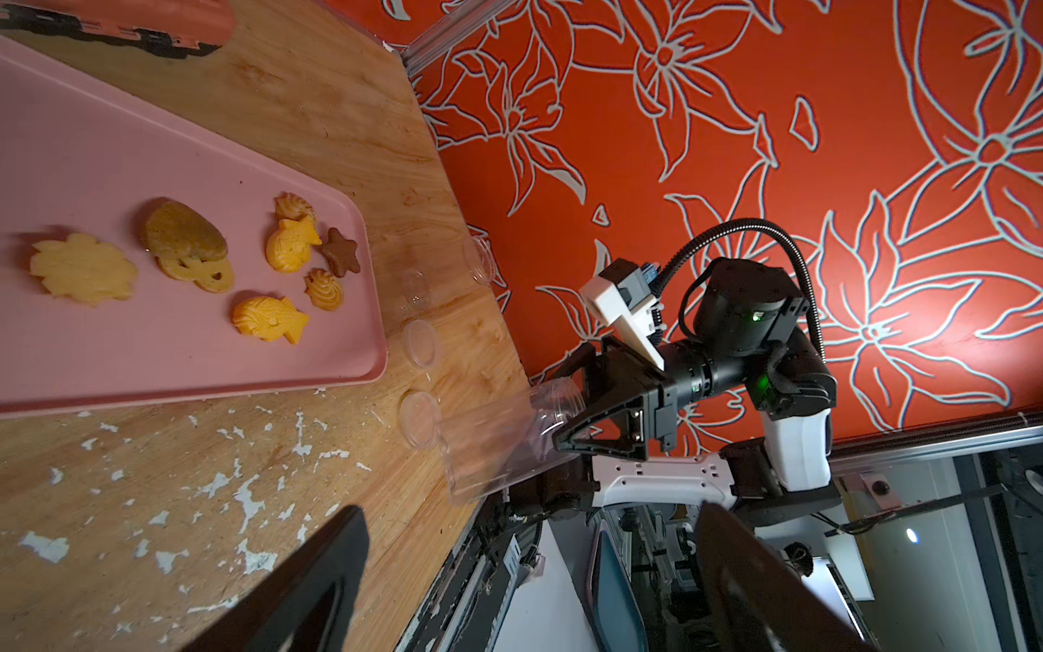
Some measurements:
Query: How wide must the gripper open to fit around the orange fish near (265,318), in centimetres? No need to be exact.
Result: 4 centimetres
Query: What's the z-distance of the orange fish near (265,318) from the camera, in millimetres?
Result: 311 millimetres
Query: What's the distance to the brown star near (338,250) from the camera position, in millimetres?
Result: 401 millimetres
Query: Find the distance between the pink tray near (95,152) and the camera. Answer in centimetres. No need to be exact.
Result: 25 centimetres
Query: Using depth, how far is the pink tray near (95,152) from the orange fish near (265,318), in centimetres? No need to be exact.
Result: 14 centimetres
